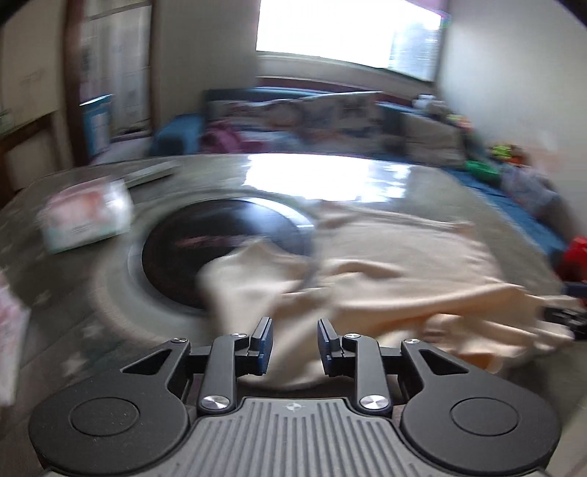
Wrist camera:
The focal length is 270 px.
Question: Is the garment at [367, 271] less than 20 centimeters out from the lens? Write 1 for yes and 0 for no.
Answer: 0

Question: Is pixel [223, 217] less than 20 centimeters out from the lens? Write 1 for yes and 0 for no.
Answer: 0

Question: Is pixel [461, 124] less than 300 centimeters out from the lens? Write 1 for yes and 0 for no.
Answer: 1

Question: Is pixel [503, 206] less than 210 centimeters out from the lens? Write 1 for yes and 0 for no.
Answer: 1

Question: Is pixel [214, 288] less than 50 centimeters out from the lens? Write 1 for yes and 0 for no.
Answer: 1

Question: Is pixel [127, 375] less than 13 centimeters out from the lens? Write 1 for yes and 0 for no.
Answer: 1

